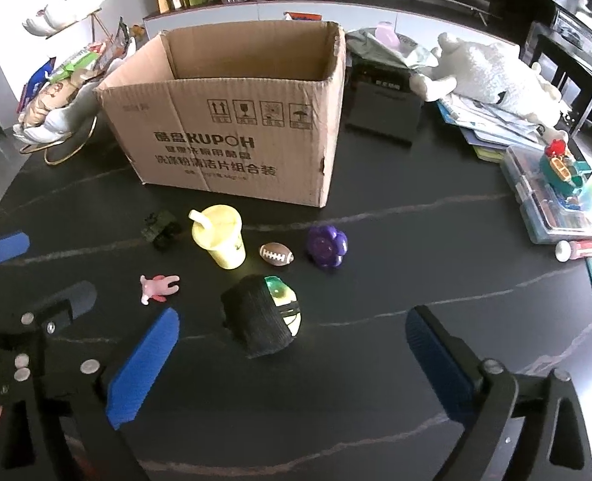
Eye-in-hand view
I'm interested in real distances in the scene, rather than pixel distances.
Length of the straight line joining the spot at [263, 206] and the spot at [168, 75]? around 22.5 centimeters
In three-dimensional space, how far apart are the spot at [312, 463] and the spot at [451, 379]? around 18.1 centimeters
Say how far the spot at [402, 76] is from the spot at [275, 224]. around 30.8 centimeters
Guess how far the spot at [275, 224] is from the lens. around 29.2 centimeters
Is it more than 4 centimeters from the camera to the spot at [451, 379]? yes
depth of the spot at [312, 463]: around 17.8 centimeters
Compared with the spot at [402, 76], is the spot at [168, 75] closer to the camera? yes
